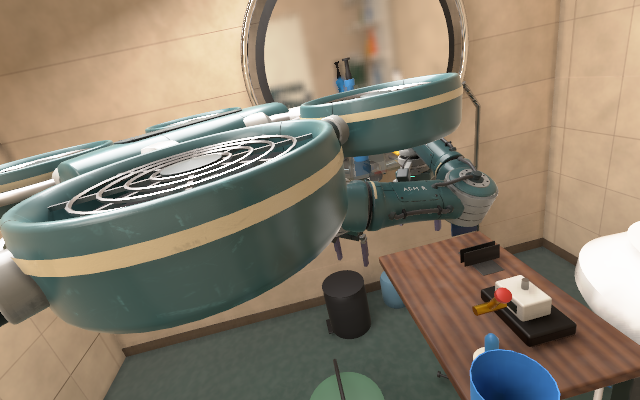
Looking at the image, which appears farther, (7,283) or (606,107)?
(606,107)

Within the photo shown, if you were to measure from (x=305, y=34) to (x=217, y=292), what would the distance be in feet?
5.46

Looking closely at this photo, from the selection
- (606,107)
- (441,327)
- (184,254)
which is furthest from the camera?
(606,107)

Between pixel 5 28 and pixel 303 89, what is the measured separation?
55.02 inches

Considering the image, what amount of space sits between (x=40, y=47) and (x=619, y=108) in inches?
112.72

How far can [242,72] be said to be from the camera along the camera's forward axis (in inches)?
62.94

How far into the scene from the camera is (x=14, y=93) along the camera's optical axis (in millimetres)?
1536

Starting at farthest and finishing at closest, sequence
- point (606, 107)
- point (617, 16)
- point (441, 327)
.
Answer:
1. point (606, 107)
2. point (617, 16)
3. point (441, 327)

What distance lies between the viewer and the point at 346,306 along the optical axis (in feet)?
5.93

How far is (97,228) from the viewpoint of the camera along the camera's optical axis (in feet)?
0.47

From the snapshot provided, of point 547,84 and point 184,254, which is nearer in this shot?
point 184,254

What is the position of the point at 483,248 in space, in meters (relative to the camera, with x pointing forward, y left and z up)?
(0.985, -0.516, -0.153)

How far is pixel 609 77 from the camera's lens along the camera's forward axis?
1597 millimetres

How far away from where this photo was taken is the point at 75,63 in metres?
1.53

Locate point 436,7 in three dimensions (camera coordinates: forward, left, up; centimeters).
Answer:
(161.8, -60.3, 99.7)

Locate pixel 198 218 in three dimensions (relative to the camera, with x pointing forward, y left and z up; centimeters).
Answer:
(14.8, 5.8, -0.9)

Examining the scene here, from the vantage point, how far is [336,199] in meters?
0.21

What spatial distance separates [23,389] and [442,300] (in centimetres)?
186.3

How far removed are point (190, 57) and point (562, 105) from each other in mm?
2159

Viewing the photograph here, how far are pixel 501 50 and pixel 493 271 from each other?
1466mm

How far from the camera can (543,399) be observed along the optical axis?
36.5 centimetres

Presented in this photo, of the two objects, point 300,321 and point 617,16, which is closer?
point 617,16

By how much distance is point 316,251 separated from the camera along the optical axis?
0.20m
